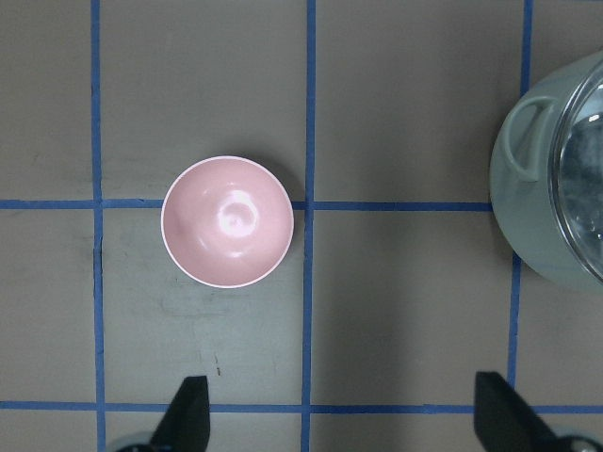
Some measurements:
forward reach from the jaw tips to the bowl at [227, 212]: 34 cm
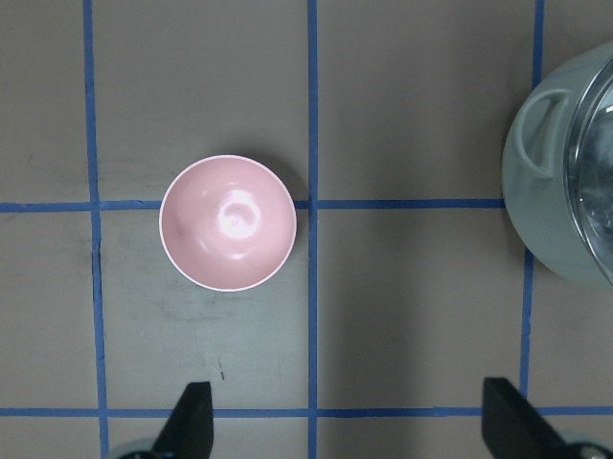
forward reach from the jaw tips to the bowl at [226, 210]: 33 cm
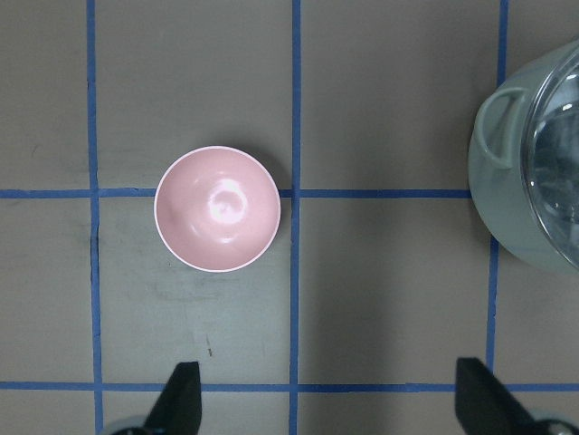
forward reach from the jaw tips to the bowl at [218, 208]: 34 cm
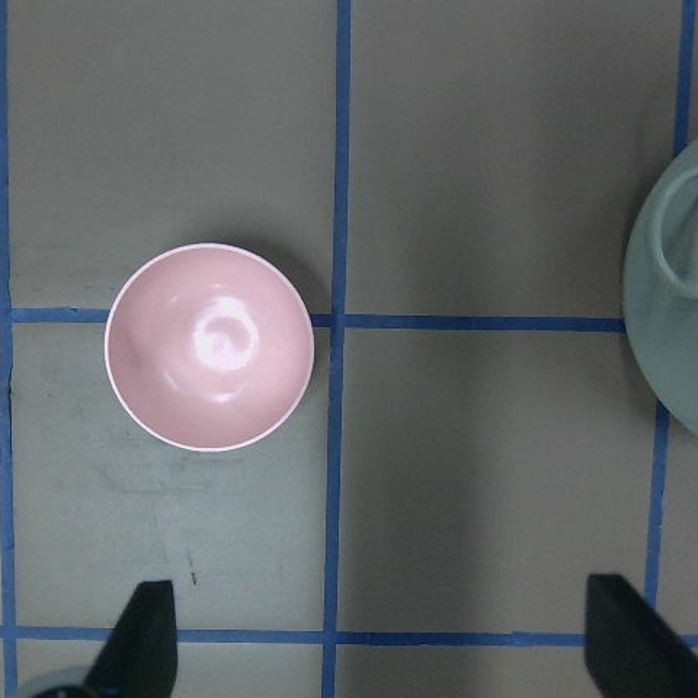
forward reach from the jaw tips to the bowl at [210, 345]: 33 cm
